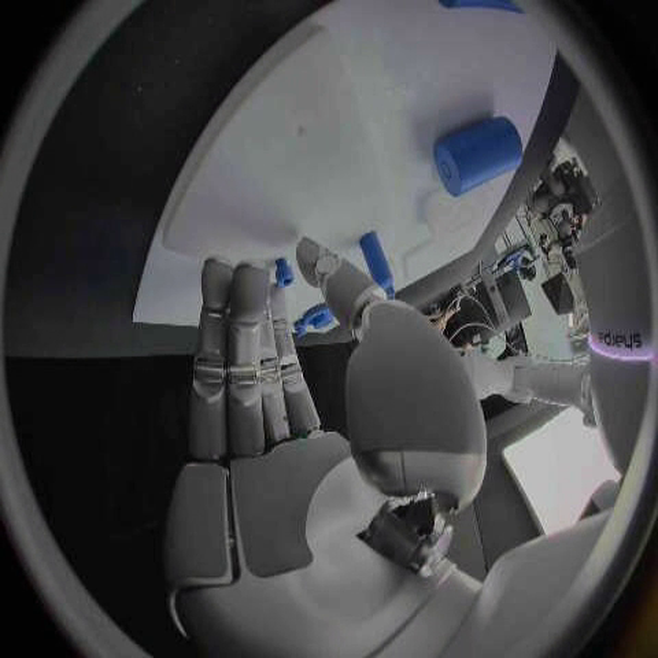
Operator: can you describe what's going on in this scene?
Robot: a grey robotic hand is reaching toward a white surface, seen through a round fisheye view. there are several blue parts around its fingertips and on the surface. off to the right there's a clutter of machinery and wires, along with part of a robot body.
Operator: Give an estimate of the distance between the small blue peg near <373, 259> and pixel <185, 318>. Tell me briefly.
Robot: My estimate is 19.0 cm.
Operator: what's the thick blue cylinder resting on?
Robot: it's lying on the white tabletop.
